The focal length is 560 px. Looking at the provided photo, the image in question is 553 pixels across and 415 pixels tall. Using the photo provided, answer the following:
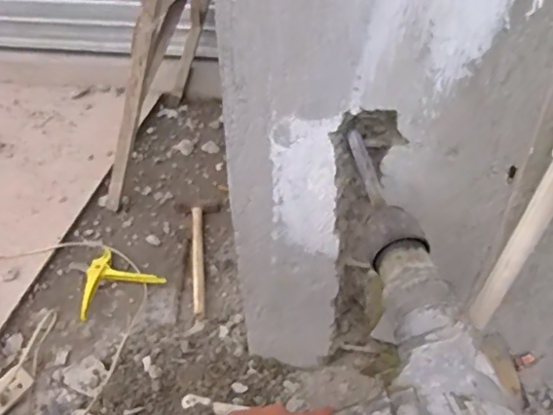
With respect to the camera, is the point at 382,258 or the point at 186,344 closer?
the point at 382,258

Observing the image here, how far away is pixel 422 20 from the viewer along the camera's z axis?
523 mm

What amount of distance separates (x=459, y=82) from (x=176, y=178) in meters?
0.897

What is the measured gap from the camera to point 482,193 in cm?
62.3

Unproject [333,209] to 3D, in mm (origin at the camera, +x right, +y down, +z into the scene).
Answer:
(69, 4, 697)

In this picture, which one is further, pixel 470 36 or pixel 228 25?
pixel 228 25

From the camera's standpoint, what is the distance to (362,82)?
573 mm

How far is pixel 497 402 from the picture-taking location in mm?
373

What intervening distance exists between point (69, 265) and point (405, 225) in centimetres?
81.2

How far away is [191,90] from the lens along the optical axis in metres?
1.583

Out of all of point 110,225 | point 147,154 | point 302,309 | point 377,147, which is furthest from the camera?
point 147,154

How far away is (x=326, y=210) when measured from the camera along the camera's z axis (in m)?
0.698

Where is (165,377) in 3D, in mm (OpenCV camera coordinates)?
(-181, 278, 897)

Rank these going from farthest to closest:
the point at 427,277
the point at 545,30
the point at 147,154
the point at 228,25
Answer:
1. the point at 147,154
2. the point at 228,25
3. the point at 545,30
4. the point at 427,277

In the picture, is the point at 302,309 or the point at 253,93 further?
the point at 302,309

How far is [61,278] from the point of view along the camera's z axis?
1.087m

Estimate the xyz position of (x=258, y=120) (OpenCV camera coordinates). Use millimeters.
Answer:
(-21, -97, 637)

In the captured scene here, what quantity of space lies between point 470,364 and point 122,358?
0.689 metres

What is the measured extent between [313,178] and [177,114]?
997mm

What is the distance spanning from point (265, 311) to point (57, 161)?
766mm

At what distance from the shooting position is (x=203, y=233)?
1.188 metres

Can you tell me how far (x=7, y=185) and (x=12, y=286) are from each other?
0.332m

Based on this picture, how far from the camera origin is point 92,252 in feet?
3.734
